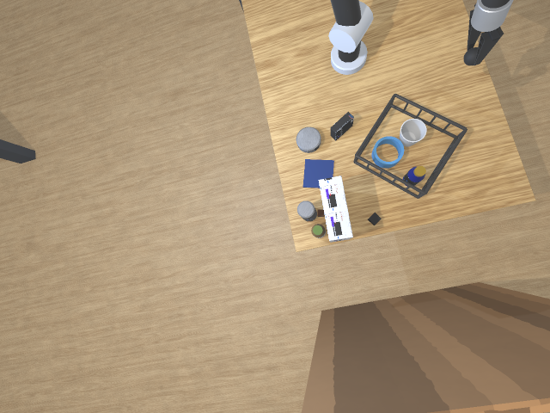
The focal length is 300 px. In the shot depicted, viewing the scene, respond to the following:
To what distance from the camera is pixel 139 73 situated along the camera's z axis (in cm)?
198.7

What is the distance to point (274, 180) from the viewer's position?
171.6 cm

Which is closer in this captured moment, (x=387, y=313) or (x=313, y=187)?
(x=313, y=187)

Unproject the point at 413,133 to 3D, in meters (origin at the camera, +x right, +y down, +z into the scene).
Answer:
(0.459, -0.240, 1.003)

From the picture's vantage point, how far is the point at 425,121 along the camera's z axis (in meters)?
0.995

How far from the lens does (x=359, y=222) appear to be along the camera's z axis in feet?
3.294

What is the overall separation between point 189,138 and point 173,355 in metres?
1.257

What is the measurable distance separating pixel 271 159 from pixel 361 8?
947 mm

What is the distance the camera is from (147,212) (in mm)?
1842

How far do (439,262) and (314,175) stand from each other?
89.9 centimetres

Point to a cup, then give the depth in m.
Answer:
[412,132], 1.003 m

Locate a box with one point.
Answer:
(335, 209)

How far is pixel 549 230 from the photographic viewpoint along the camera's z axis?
142.8 centimetres

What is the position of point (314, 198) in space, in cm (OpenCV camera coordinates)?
(13.8, -2.8, 104.3)

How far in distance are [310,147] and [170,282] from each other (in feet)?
3.959

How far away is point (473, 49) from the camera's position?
76.0 cm

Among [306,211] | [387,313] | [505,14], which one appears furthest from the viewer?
[387,313]

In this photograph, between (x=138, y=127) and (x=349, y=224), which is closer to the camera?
(x=349, y=224)

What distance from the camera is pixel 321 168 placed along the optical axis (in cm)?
104.8
